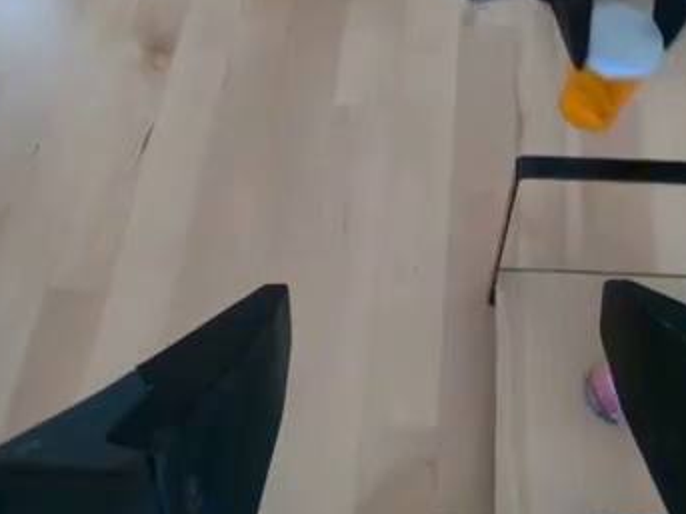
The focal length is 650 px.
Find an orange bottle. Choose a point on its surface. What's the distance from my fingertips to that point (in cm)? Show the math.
Where the fingertips would meet: at (453, 319), depth ≈ 10.9 cm
Orange bottle: at (627, 43), depth ≈ 34.6 cm
Forward = object depth - fingertip depth = 34.6 - 10.9 = 23.7 cm
Right of the fingertips ≈ 11.5 cm
Down from the fingertips ≈ -10.6 cm
Distance = √(forward² + right² + down²) = √(23.7² + 11.5² + (-10.6)²) = 28.4 cm
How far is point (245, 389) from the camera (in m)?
0.08
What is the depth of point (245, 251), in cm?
46.3
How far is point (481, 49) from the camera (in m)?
0.53
